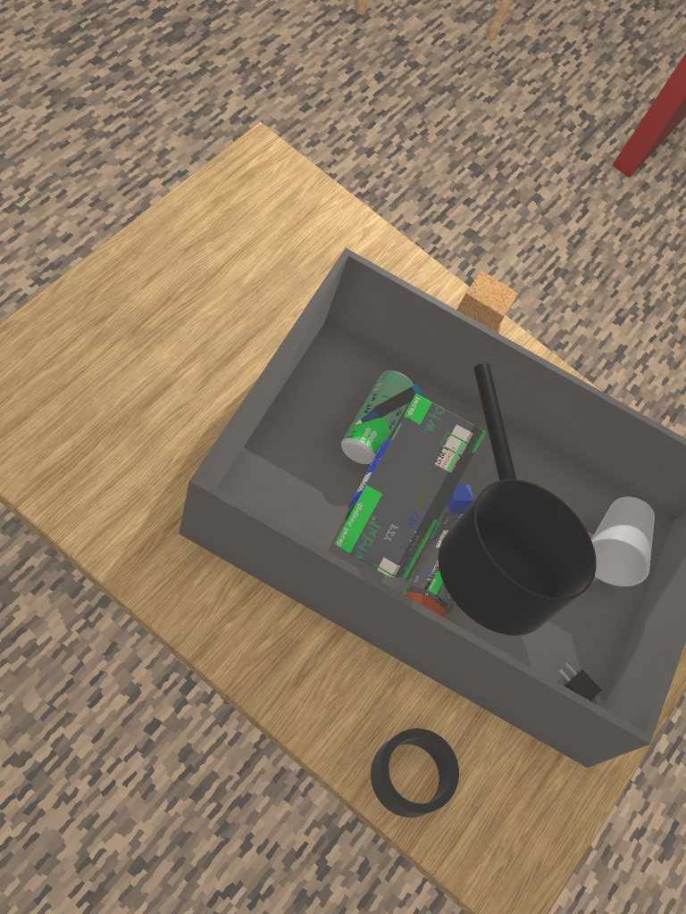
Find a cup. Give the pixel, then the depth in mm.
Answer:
(630, 530), 1368 mm

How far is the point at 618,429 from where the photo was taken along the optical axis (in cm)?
140.0

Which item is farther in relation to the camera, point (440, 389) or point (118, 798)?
point (118, 798)

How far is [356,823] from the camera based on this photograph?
196.9 centimetres

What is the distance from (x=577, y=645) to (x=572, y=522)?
18.8cm

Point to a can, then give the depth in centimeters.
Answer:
(377,429), 140.5 centimeters

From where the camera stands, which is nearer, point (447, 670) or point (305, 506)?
point (447, 670)

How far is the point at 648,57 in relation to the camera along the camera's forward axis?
3065 millimetres

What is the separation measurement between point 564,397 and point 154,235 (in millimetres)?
638

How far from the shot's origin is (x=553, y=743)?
131.1cm

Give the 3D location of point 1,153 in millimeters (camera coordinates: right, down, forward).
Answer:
(-800, -712, 2440)

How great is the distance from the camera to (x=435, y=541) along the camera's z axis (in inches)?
53.32

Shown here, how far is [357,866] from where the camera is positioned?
1936mm

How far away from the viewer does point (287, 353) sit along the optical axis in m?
1.321

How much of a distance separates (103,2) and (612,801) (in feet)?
7.674

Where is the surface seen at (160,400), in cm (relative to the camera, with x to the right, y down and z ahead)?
(-24.8, -7.7, 141.6)

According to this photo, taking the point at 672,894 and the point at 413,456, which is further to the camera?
the point at 672,894

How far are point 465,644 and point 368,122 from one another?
1.879 meters

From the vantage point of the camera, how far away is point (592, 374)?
253.2cm
